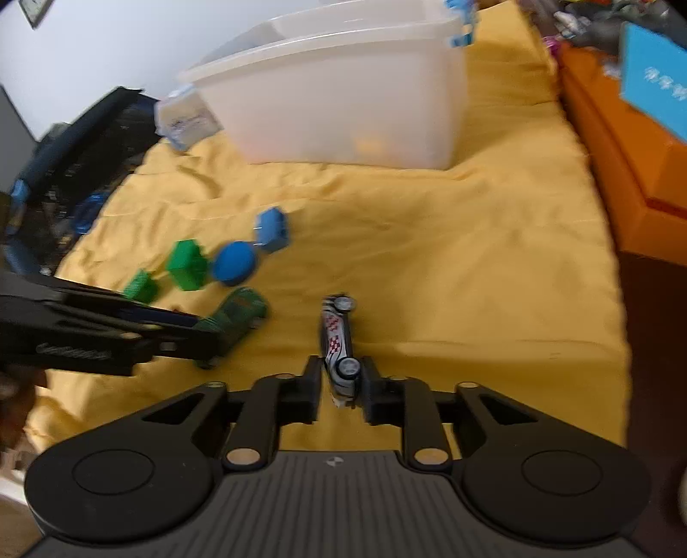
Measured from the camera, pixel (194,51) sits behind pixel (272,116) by 46.3 cm.
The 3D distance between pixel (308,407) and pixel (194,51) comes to 111.5 cm.
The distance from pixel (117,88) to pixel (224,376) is 85.8 cm.
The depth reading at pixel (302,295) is 21.5 cm.
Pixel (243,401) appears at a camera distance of 8.5 cm.
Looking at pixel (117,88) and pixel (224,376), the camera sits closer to pixel (224,376).
